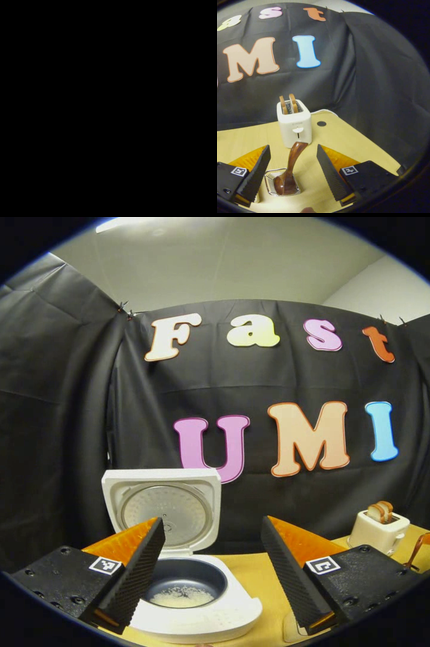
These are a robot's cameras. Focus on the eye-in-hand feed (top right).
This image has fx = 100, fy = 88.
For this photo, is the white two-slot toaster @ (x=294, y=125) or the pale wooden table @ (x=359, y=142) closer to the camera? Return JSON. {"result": "white two-slot toaster"}
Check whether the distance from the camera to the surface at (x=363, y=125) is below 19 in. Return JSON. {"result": false}
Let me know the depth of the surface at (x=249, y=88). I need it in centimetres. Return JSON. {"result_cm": 48.1}
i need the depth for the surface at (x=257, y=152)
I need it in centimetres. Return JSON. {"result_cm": 9.0}
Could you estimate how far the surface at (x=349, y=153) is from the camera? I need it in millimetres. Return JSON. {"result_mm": 357}
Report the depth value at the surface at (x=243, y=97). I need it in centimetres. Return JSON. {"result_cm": 47.4}
